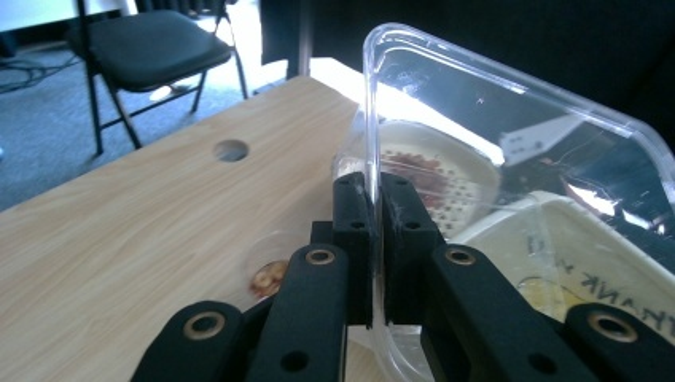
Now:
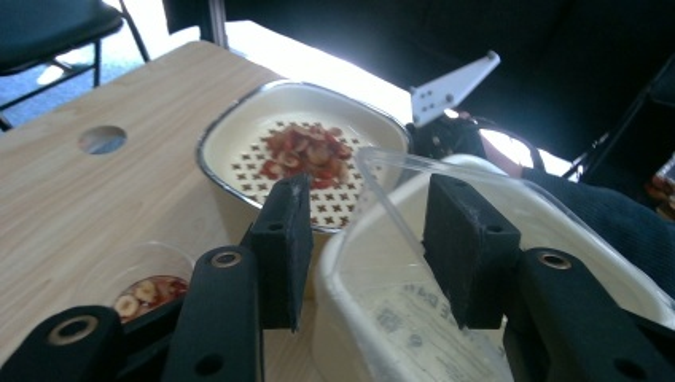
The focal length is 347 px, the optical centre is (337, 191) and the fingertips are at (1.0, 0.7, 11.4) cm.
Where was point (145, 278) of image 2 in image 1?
[277, 260]
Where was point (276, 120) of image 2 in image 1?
[387, 148]
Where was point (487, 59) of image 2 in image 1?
[573, 116]
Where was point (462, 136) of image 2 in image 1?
[548, 178]
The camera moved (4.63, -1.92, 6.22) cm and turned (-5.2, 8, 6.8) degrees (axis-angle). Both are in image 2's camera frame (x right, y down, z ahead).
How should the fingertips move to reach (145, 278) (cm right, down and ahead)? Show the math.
In image 1: (277, 260)
Lens distortion: small
Without the rotation = (277, 260) rotated by (5.2, -8, -6.8) degrees = (234, 239)
Disparity in x = 234 - 145 = 89 px
Pixels from centre = 234 - 337 = -103 px
Depth = (focal length * move right - pixels from centre * move ahead) / disparity = (347 * 4.63 - (-103) * 6.22) / 89 = (1606.61 - (-640.66)) / 89 = 2247.27 / 89 = 25.3 cm
Right of the camera = (x - centre x) * depth / focal length = (145 - 337) * 25.3 / 347 = -14.0 cm
Down from the camera = (y - centre y) * depth / focal length = (278 - 191) * 25.3 / 347 = 6.3 cm
From the fingertips = (right, down, depth) - fingertips = (-14.0, 6.3, 25.3) - (1.0, 0.7, 11.4) = (-15.0, 5.6, 13.9) cm
Between the fingers? no
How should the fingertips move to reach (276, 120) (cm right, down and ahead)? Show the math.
In image 1: (387, 148)
Lens distortion: small
Without the rotation = (387, 148) rotated by (5.2, -8, -6.8) degrees = (331, 113)
Disparity in x = 331 - 276 = 55 px
Pixels from centre = 331 - 337 = -6 px
Depth = (focal length * move right - pixels from centre * move ahead) / disparity = (347 * 4.63 - (-6) * 6.22) / 55 = (1606.61 - (-37.32)) / 55 = 1643.93 / 55 = 29.9 cm
Right of the camera = (x - centre x) * depth / focal length = (276 - 337) * 29.9 / 347 = -5.3 cm
Down from the camera = (y - centre y) * depth / focal length = (120 - 191) * 29.9 / 347 = -6.1 cm
From the fingertips = (right, down, depth) - fingertips = (-5.3, -6.1, 29.9) - (1.0, 0.7, 11.4) = (-6.3, -6.8, 18.5) cm
Between the fingers? no
